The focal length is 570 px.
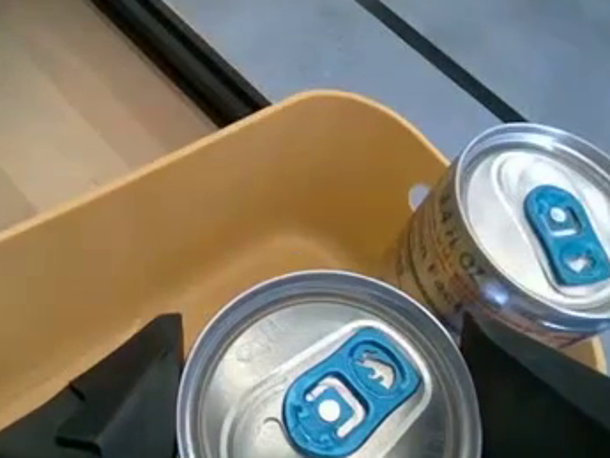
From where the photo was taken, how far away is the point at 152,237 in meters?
0.207

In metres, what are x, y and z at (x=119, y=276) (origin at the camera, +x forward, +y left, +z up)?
(0.210, 0.069, -0.018)

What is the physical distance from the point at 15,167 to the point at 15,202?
0.019 metres

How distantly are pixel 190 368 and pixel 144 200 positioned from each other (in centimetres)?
10.7

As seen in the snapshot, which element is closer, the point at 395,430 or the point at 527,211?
the point at 395,430

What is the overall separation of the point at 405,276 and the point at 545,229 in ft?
0.115

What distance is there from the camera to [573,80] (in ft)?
6.013

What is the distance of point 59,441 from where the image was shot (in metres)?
0.060

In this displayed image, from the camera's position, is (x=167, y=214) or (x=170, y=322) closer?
(x=170, y=322)

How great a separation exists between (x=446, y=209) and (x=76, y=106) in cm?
21.9

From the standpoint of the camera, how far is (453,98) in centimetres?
165.4

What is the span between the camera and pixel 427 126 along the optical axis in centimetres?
156.9

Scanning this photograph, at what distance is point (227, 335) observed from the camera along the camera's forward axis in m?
0.100

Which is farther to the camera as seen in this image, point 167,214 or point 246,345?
point 167,214

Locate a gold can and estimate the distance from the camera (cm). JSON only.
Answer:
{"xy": [331, 411], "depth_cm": 9.6}

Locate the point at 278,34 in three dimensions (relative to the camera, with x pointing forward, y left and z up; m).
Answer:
(1.621, 0.076, 0.541)

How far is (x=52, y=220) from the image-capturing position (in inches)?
6.53

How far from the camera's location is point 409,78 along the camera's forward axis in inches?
65.05
